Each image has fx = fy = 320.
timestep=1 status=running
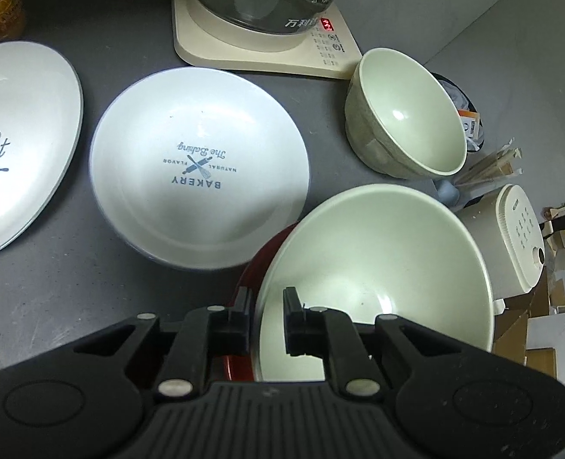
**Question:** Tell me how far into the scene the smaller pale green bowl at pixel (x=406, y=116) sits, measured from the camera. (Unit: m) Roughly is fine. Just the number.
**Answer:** 0.34

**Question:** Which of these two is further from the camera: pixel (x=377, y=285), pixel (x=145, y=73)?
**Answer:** pixel (x=145, y=73)

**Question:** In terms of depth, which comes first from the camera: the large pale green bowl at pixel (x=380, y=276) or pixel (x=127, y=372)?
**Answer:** pixel (x=127, y=372)

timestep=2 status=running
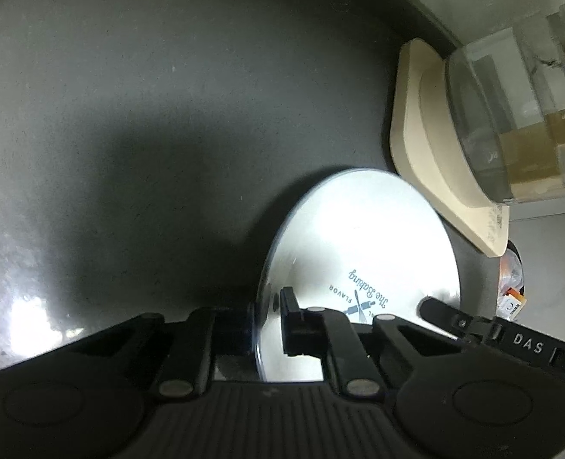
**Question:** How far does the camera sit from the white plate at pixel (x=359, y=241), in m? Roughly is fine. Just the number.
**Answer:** 0.19

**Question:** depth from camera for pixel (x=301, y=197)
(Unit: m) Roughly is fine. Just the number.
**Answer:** 0.19

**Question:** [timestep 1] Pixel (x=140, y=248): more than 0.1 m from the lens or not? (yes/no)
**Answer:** Yes.

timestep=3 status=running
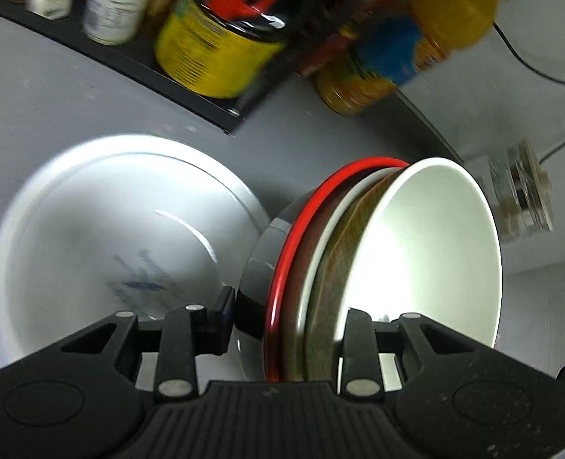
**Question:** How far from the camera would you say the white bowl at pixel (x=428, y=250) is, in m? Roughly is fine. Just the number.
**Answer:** 0.17

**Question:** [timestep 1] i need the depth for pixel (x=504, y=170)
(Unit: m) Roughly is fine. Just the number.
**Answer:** 0.61

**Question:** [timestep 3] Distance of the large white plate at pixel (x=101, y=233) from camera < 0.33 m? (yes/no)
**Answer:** Yes.

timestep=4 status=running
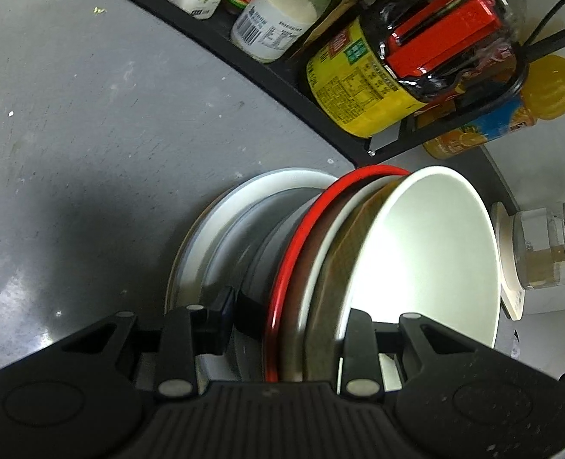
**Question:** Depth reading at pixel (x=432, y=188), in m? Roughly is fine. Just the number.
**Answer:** 0.15

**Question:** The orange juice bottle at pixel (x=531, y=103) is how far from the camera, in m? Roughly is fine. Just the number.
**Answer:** 0.27

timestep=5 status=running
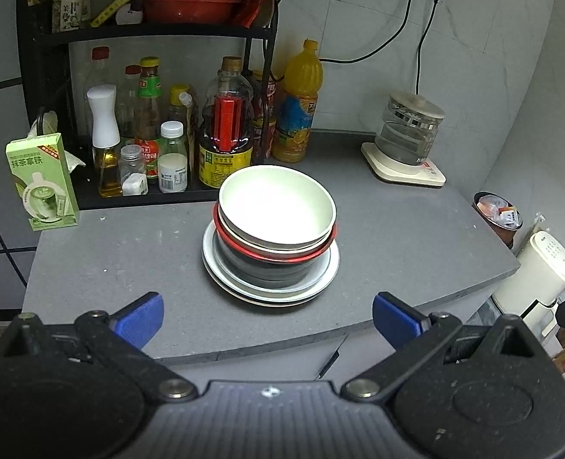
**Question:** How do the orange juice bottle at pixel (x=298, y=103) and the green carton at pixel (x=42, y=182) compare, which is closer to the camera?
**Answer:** green carton

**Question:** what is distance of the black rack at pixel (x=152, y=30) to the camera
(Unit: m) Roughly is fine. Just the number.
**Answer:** 0.36

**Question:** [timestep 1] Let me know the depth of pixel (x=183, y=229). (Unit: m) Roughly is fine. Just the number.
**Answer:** 0.23

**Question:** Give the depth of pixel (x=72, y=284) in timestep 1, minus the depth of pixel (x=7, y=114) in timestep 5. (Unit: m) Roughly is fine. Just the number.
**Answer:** -0.29

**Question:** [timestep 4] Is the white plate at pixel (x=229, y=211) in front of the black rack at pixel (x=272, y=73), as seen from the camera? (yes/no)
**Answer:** Yes.

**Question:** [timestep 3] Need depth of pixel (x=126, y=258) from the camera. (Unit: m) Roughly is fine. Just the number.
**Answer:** 0.20

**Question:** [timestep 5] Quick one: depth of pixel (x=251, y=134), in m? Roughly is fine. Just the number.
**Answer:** 0.53

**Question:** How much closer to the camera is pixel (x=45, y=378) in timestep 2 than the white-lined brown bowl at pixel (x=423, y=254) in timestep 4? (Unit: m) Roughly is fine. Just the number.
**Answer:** 0.13

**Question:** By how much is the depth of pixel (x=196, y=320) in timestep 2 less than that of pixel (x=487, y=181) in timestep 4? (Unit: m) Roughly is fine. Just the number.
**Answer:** 0.39

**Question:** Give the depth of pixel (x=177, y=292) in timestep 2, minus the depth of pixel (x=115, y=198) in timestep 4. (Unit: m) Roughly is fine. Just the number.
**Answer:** -0.03

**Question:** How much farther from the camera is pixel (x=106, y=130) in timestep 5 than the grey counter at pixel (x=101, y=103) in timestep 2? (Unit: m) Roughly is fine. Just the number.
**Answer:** 0.31

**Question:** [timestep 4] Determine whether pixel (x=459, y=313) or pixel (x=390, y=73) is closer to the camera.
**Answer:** pixel (x=459, y=313)

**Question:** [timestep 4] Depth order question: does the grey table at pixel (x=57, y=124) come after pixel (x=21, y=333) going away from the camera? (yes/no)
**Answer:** Yes.

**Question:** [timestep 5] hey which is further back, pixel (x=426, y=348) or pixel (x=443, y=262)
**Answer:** pixel (x=443, y=262)

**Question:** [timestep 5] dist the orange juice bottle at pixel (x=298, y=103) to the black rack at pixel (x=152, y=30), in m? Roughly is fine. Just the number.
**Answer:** 0.33

